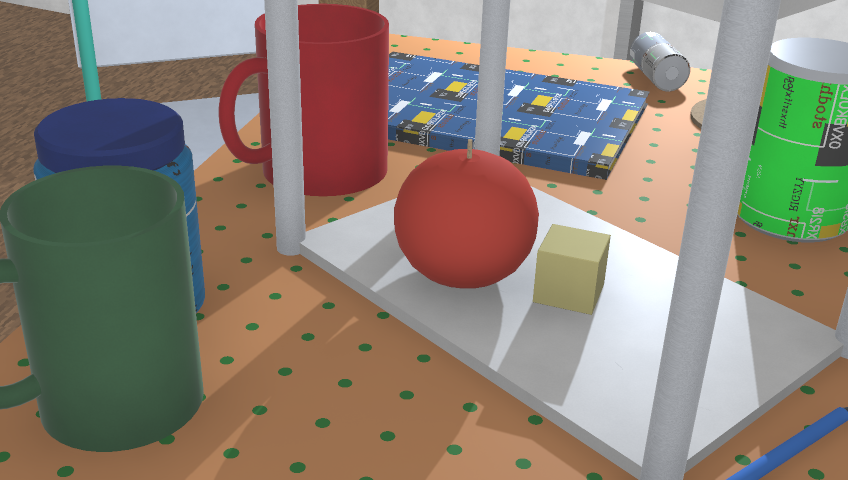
From the camera's viewpoint, the closer of the book at pixel [531, 114] and the cube at pixel [571, 268] is the cube.
From the camera's viewpoint, the closer of the battery at pixel [660, 61] and the mug at pixel [327, 99] is the mug.
From the camera's viewpoint, the closer of the point at [587, 88] and the point at [350, 422] is the point at [350, 422].
From the camera's viewpoint, the closer of the point at [21, 357] and the point at [242, 12] is the point at [21, 357].
From the camera's viewpoint, the closer of the point at [296, 171] and the point at [334, 377] is the point at [334, 377].
